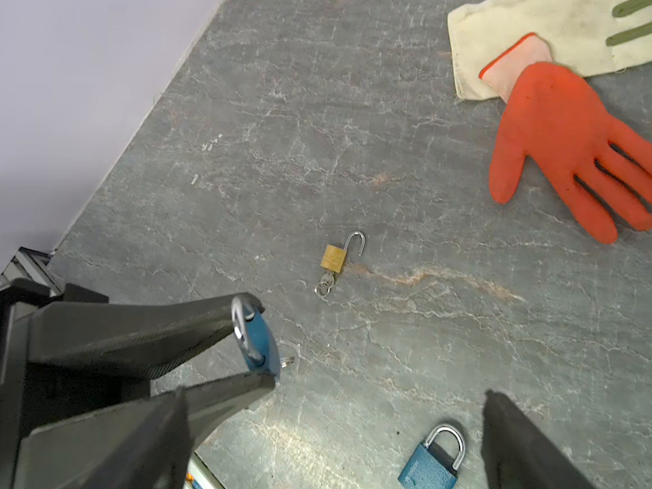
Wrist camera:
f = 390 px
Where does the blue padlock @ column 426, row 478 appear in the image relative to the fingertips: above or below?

Below.

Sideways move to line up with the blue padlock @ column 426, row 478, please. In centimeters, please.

Right by 7.9 centimeters.

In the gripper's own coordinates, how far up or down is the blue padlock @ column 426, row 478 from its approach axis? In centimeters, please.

Down by 25.6 centimeters.

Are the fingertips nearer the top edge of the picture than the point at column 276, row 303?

No.

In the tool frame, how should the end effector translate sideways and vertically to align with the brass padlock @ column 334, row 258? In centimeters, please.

Right by 0.4 centimeters, down by 16.2 centimeters.

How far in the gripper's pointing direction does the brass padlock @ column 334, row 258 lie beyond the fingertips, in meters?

Approx. 0.286 meters.

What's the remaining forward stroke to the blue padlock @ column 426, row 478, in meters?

Approx. 0.126 meters.

